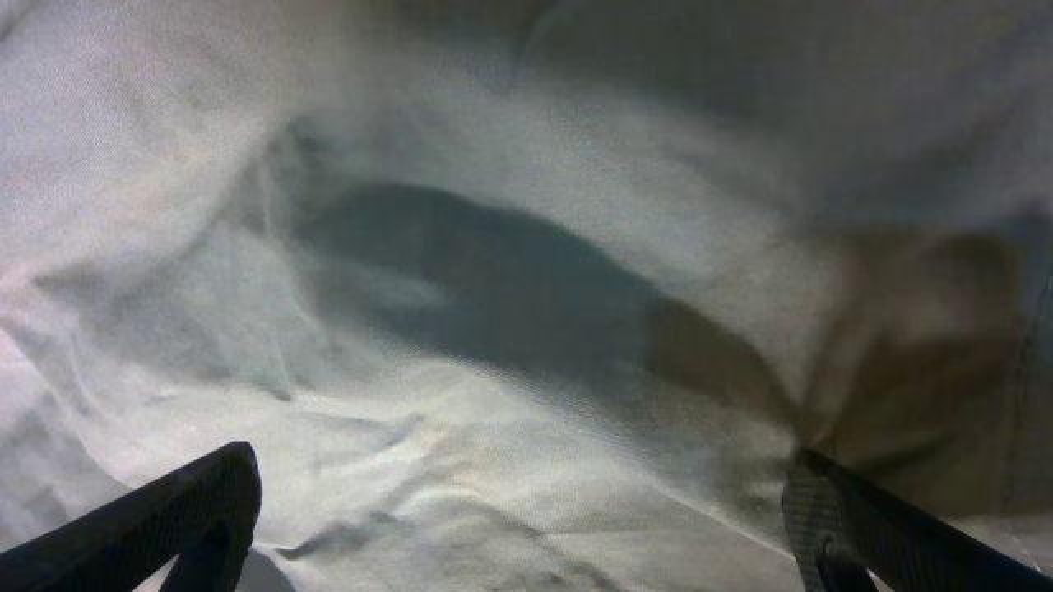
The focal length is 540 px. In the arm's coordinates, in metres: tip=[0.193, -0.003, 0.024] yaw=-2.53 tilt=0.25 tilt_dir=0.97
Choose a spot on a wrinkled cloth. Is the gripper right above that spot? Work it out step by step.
Wrinkled cloth: at (528, 254)
Where the gripper would land: (552, 388)
Error right in the picture: about -0.008 m
Error up in the picture: about 0.027 m
Picture right, in the arm's axes = (cos(yaw), sin(yaw)) = (cos(-2.53), sin(-2.53)) = (-0.819, -0.574)
Picture up, in the arm's axes = (-sin(yaw), cos(yaw)) = (0.574, -0.819)
Move = error right * picture right + error up * picture up = -0.008 * (-0.819, -0.574) + 0.027 * (0.574, -0.819) = (0.022, -0.018) m
Target = tip + move = (0.193, -0.003) + (0.022, -0.018) = (0.215, -0.021) m
Distance to move = sqrt(0.022^2 + (-0.018)^2) = 0.028 m
Lined up (within 0.02 m)? 0.028 >= 0.02, so no
